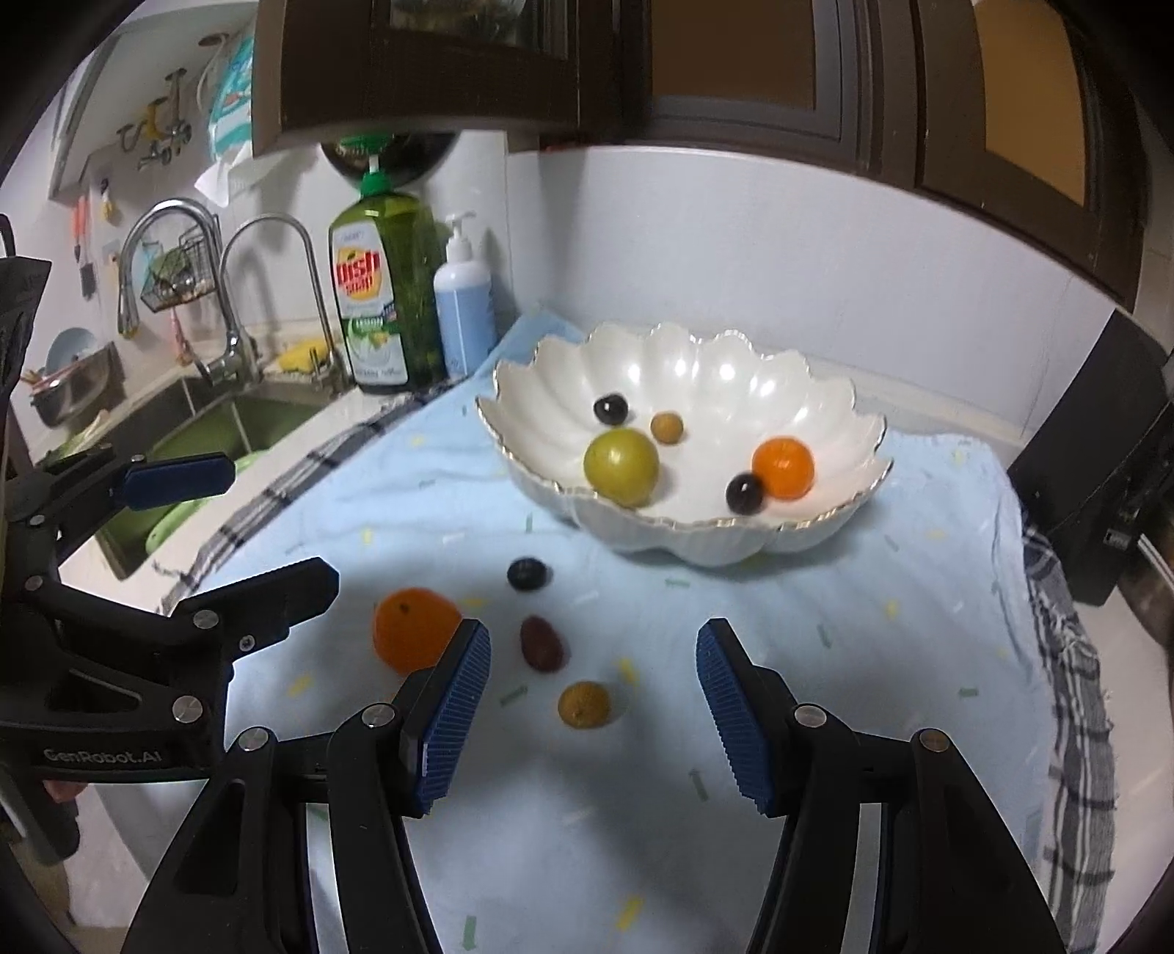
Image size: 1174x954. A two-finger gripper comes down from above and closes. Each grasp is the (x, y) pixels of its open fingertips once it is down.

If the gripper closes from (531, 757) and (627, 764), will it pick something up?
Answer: No

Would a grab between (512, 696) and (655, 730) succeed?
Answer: Yes

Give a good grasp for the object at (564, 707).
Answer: [[533, 710], [632, 706]]

